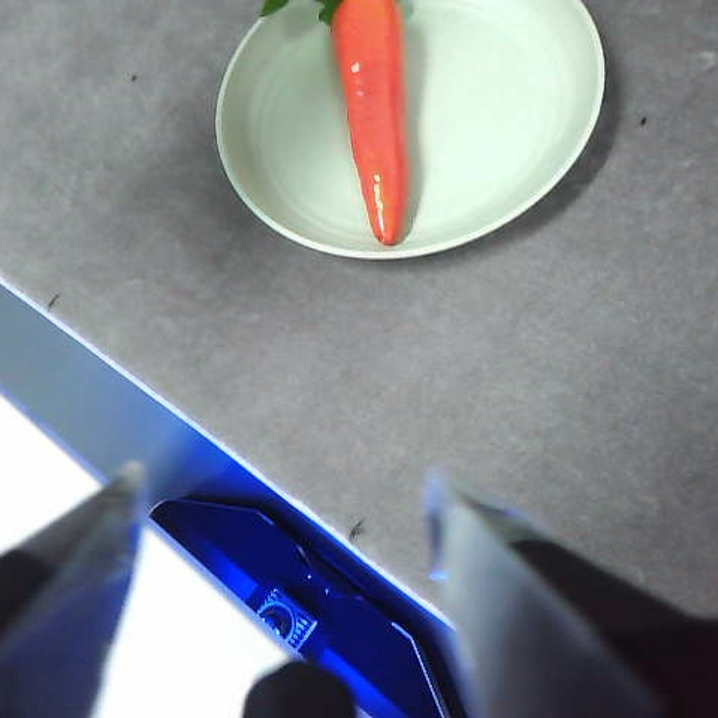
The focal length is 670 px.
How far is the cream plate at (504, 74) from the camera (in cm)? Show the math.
Physical size: about 18.9 cm
Edge pixels: (217, 129), (591, 129)
Size in the image = 591 - 217 = 374 px
Depth = focal length * physical size / size in the image = 670 * 18.9 / 374 = 33.9 cm
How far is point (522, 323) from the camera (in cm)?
31.8
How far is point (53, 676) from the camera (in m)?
0.09
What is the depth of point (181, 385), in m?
0.35
